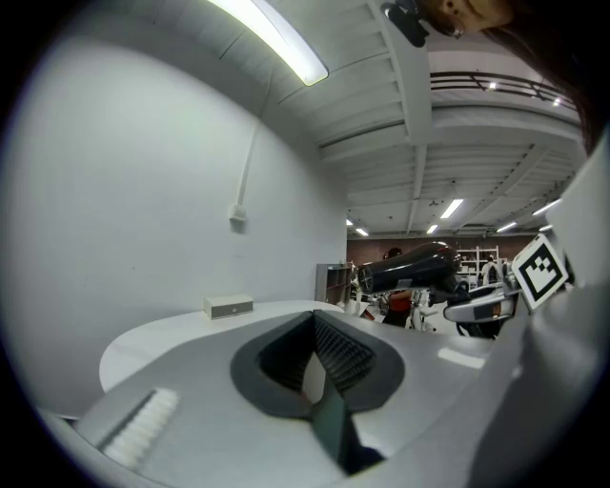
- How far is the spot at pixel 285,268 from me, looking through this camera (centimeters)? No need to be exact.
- approx. 119 centimeters
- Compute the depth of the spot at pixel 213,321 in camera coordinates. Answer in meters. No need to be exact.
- approx. 0.55 meters
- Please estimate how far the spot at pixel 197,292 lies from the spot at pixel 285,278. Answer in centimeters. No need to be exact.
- approx. 68 centimeters
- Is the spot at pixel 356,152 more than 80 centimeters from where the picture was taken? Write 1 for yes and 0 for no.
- 1
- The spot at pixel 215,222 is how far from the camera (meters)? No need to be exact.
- approx. 0.73 meters
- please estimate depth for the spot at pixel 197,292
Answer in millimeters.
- approx. 633 millimeters
